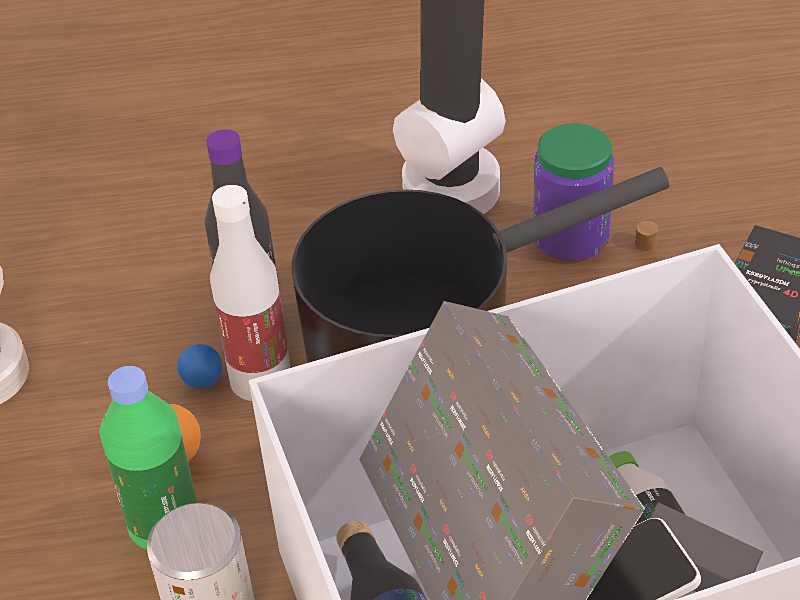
In the actual world, the pot at (418,260) is how far from the box at (495,470)? -> 0.51m
Give me the depth of the pot at (418,260). -> 1.50m
Measure the straight-line distance from the cylinder at (646,235) to the ball at (199,366). -> 0.47m
distance from camera to the box at (495,470)? -> 1.02m
Can you tell how far the cylinder at (646,235) is from the camera? -> 1.52m
